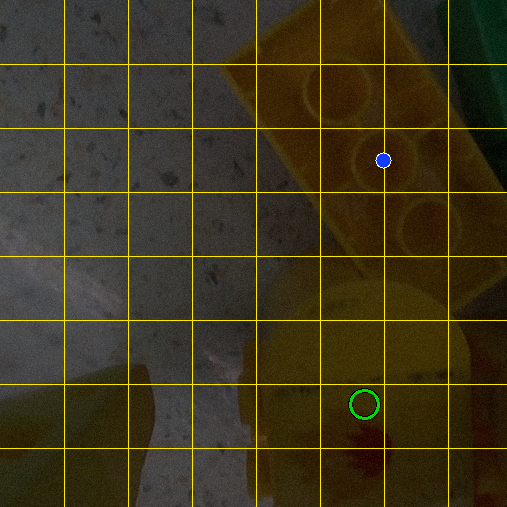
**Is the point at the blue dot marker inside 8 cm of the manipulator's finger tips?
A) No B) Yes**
B

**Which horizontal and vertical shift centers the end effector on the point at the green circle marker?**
right by 0.8 cm, down by 0.0 cm

